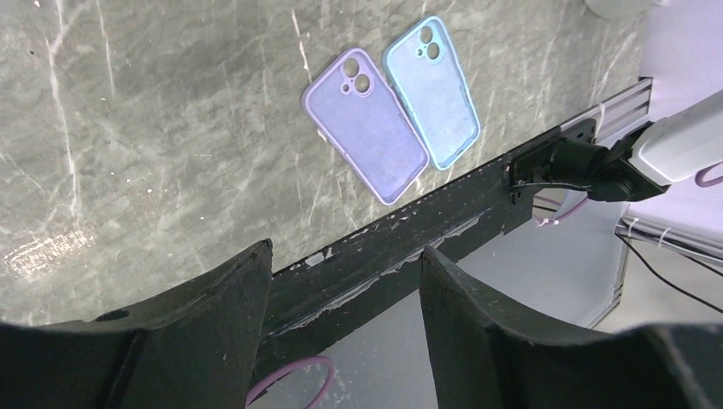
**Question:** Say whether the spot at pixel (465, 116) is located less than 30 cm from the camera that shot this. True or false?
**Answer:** False.

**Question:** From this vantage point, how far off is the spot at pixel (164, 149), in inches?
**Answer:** 10.6 in.

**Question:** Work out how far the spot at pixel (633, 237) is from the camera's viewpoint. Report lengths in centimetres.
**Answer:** 76.0 cm.

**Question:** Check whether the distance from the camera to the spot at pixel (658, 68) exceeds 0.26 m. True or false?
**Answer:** True.

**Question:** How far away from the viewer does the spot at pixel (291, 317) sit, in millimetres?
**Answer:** 378 mm.

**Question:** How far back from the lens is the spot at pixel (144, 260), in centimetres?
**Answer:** 28.6 cm.

